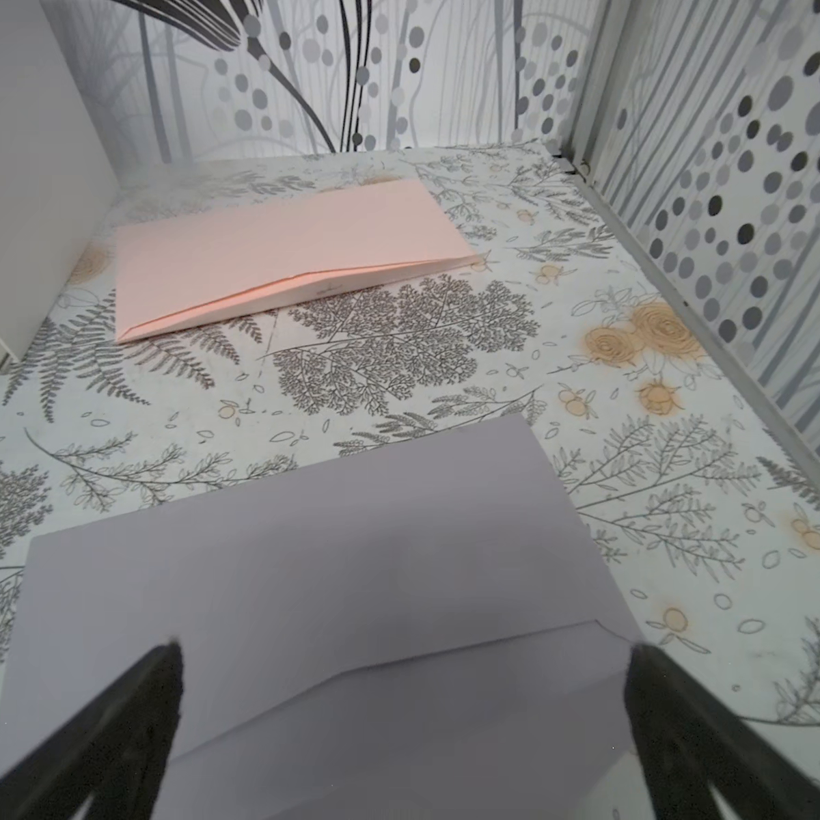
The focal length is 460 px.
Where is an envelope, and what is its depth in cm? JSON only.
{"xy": [226, 263], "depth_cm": 29.0}
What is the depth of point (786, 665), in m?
0.168
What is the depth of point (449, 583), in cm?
18.0
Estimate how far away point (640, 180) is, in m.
0.392
